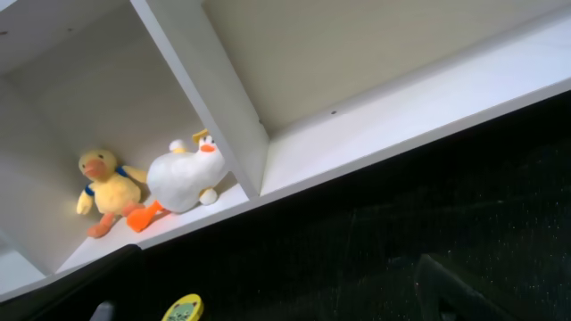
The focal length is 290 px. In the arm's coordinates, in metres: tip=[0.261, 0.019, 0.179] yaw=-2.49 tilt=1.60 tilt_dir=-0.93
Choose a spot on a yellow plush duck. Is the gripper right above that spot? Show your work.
Yellow plush duck: at (113, 191)
Where the gripper would land: below the image
Offset right in the image ≈ -0.312 m
Offset up in the image ≈ 0.296 m
Image right, in the arm's axes = (cos(yaw), sin(yaw)) = (cos(-2.49), sin(-2.49)) = (-0.795, -0.606)
Image up, in the arm's axes = (-sin(yaw), cos(yaw)) = (0.606, -0.795)
Move = offset right × image right + offset up × image up = -0.312 × (-0.795, -0.606) + 0.296 × (0.606, -0.795) = (0.427, -0.046) m
New position = tip + move = (0.261, 0.019) + (0.427, -0.046) = (0.688, -0.027) m
Distance to move = √(0.427² + (-0.046)²) = 0.429 m
Lined up (within 0.02 m)? 0.429 ≥ 0.02, so no
